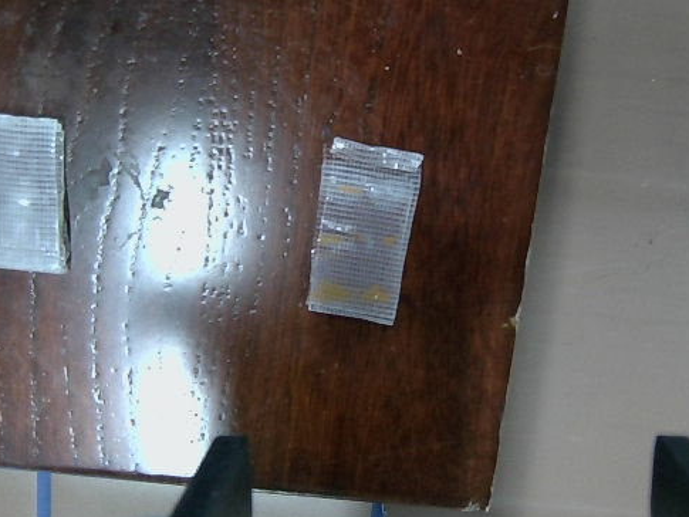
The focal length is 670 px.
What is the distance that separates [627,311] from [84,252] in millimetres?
337

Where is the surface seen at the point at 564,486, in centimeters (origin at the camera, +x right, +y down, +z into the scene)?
(15.3, 15.9, 45.8)

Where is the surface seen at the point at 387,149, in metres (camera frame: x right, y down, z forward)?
(0.014, -0.037, 0.223)

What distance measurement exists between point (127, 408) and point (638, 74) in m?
0.338

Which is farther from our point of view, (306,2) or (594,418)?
(594,418)

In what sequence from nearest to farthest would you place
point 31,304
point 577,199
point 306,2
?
point 306,2 → point 31,304 → point 577,199

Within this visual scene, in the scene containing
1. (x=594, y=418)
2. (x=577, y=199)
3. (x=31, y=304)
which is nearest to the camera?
(x=31, y=304)

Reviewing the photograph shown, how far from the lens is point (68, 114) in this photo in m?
0.222

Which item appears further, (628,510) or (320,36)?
(628,510)

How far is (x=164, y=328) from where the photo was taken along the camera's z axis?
23.7 cm

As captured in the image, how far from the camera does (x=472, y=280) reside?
0.755ft

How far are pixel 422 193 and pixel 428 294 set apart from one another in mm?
36

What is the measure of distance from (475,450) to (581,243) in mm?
219

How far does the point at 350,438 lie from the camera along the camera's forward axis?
244 millimetres

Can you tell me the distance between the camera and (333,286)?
233 mm

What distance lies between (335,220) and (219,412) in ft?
0.266

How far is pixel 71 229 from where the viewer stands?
23.0cm

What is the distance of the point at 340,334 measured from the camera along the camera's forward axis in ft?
0.775

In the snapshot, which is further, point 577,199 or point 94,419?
point 577,199

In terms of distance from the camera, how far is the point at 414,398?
24.0cm

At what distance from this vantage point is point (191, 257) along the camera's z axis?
0.232 meters

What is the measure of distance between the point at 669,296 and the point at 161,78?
0.349m

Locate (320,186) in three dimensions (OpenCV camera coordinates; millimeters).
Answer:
(-8, -24, 226)
